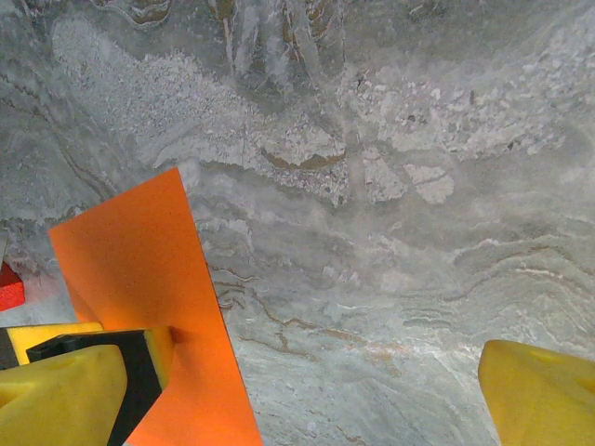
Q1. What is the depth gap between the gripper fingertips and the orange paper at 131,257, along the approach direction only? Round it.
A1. Something like 14 cm.

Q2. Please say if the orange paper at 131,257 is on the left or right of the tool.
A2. Pretty sure it's left.

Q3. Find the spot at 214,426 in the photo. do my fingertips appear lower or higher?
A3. The fingertips are higher in the photo.

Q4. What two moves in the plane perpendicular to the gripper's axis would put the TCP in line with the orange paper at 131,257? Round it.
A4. Move 11 cm left and 5 cm down.

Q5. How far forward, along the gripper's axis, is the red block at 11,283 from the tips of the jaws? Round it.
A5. 24 cm in the pointing direction.

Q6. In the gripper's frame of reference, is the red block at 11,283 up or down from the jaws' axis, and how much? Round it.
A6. Move 14 cm down.

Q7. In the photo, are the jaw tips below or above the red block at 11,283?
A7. The jaw tips appear below the red block at 11,283 in the photo.

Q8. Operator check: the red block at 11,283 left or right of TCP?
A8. I'd say left.

